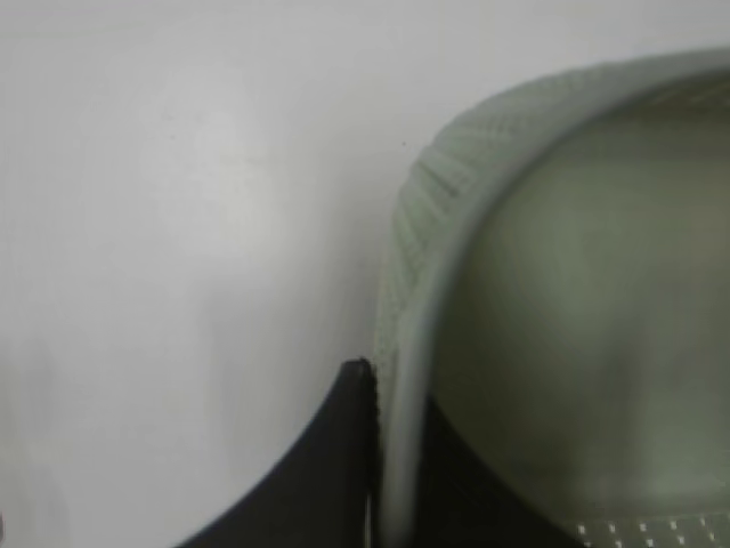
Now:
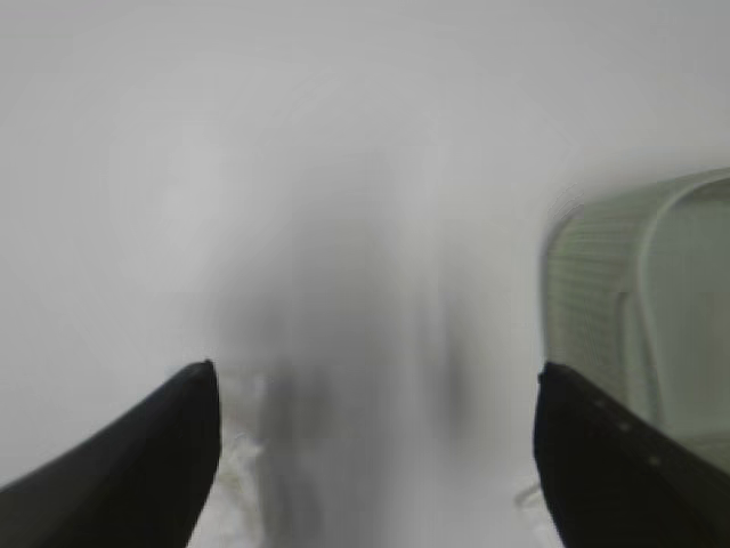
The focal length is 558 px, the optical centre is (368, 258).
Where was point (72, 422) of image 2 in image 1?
out of view
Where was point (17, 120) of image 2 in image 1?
out of view
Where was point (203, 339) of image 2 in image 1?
out of view
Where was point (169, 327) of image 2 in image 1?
out of view
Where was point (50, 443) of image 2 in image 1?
out of view
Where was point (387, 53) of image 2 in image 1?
out of view
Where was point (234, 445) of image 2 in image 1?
out of view
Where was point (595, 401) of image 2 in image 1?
on the gripper
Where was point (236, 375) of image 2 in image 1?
out of view
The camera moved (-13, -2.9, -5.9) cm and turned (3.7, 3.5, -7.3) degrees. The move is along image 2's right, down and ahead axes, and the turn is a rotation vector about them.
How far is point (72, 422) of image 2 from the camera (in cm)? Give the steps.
Same point in image 1: out of view, so can't triangulate
Depth ≈ 25.4 cm
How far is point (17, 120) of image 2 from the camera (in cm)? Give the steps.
Same point in image 1: out of view, so can't triangulate
Depth ≈ 24.3 cm
